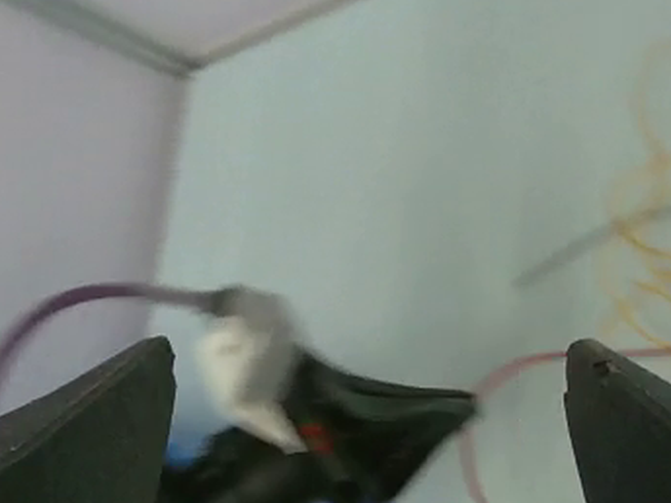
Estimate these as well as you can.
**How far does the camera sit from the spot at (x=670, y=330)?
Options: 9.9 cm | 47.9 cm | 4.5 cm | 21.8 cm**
47.9 cm

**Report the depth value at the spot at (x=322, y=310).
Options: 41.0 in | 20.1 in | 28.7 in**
28.7 in

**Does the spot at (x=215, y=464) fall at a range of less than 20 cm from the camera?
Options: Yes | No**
No

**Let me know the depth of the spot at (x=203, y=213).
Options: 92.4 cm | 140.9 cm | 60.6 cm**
92.4 cm

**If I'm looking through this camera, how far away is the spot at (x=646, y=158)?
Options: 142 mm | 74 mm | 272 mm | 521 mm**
521 mm

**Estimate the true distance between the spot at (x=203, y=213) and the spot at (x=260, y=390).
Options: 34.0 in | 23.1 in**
23.1 in

